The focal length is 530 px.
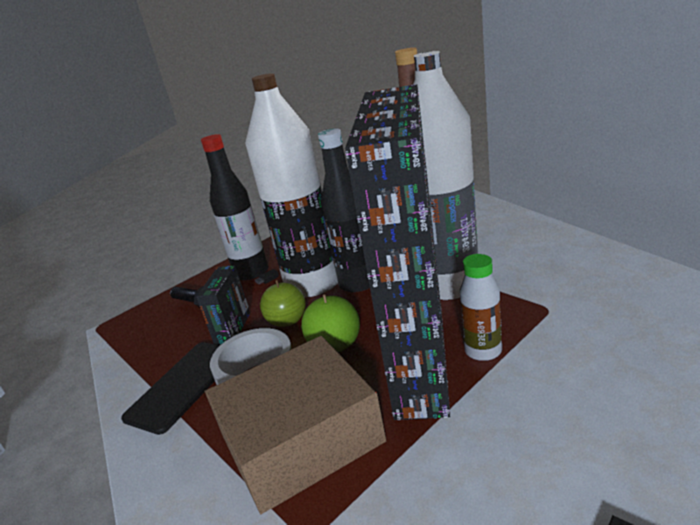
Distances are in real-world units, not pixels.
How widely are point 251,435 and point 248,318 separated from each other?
11.98 inches

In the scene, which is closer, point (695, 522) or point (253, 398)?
point (695, 522)

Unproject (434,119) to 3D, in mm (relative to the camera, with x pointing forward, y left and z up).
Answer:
(603, -97, 164)

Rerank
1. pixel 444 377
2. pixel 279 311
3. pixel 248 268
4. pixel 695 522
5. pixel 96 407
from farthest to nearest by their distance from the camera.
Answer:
pixel 96 407
pixel 248 268
pixel 279 311
pixel 444 377
pixel 695 522

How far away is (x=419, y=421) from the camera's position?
0.536 metres

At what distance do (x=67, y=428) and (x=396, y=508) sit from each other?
1.557 m

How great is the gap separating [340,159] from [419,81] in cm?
14.6

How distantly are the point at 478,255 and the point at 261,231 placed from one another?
7.442ft

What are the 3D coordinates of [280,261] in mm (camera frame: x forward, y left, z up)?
(772, 102, 2)

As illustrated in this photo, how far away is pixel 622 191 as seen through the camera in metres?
0.841

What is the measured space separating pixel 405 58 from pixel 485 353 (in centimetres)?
41.1

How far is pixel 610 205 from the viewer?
2.859 feet

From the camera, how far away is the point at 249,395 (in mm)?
516

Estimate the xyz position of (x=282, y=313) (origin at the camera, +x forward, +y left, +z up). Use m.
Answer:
(0.693, 0.090, -0.068)

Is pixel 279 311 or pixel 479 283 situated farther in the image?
pixel 279 311

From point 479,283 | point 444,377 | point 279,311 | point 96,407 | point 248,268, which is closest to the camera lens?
point 444,377

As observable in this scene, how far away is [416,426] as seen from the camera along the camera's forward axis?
531mm

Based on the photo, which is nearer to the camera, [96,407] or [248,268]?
[248,268]

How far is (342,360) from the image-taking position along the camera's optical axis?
53.9 centimetres

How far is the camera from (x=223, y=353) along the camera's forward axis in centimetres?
62.1

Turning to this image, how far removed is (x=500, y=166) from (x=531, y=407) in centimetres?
65.7

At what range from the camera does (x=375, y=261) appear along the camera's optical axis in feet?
1.478

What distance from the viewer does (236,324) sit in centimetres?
72.1
